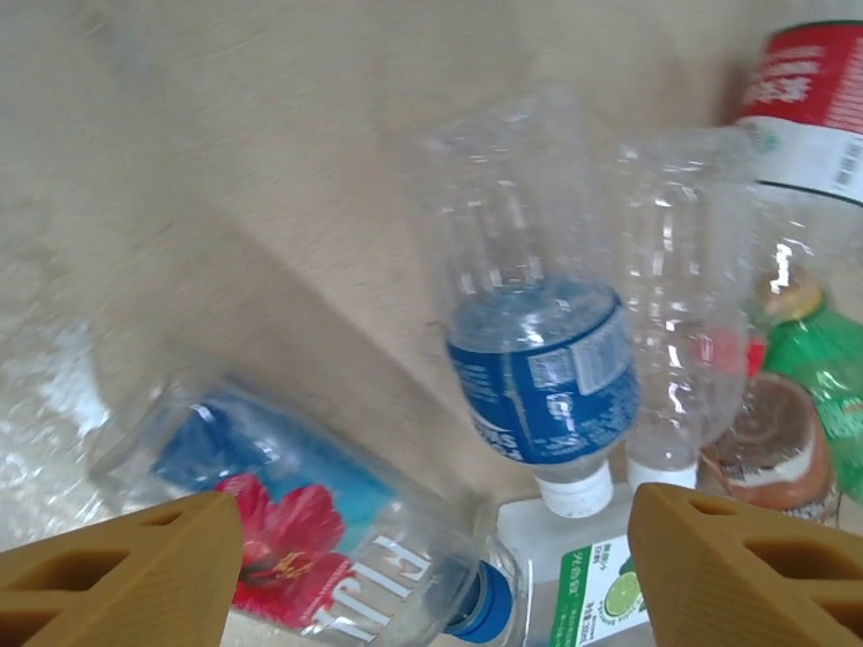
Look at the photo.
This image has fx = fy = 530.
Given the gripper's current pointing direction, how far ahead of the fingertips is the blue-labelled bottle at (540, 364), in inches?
Still 2.9 inches.
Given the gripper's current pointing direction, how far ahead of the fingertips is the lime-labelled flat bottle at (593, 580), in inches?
Still 3.4 inches.
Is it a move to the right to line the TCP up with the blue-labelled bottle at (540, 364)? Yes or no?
Yes.
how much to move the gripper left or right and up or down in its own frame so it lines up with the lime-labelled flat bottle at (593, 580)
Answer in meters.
It's 0.072 meters to the right and 0.131 meters down.
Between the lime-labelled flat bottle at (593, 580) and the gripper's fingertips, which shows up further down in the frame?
In the frame, the lime-labelled flat bottle at (593, 580) appears further down.
